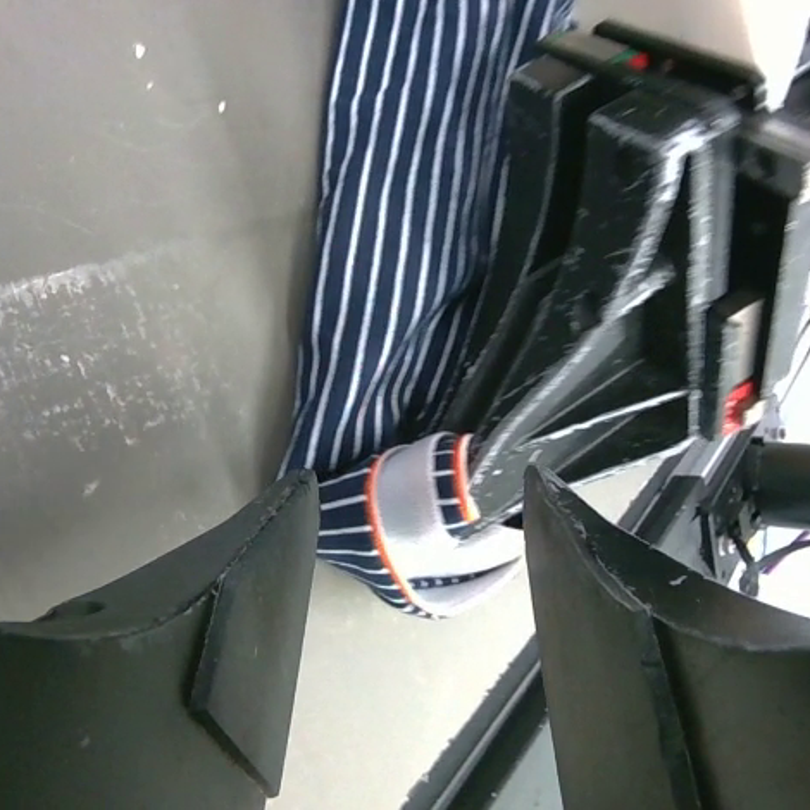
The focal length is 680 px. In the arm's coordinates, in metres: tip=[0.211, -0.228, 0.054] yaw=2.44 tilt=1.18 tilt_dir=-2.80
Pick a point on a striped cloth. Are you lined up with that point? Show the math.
Striped cloth: pixel (429, 52)
Where the gripper would land if it went straight down: (339, 479)
Gap right in the image ~ 0.032 m
Gap up in the image ~ 0.121 m
Image right, in the arm's axes = (cos(yaw), sin(yaw)) = (cos(2.44), sin(2.44)) = (-0.764, 0.645)
Image up, in the arm's axes = (-sin(yaw), cos(yaw)) = (-0.645, -0.764)
Move = gap right * image right + gap up * image up = 0.032 * (-0.764, 0.645) + 0.121 * (-0.645, -0.764) = (-0.102, -0.072) m
Goal = tip + move = (0.211, -0.228) + (-0.102, -0.072) = (0.109, -0.300) m
Distance to move = sqrt((-0.102)**2 + (-0.072)**2) = 0.125 m
Lined up (within 0.02 m)? 0.125 >= 0.02, so no
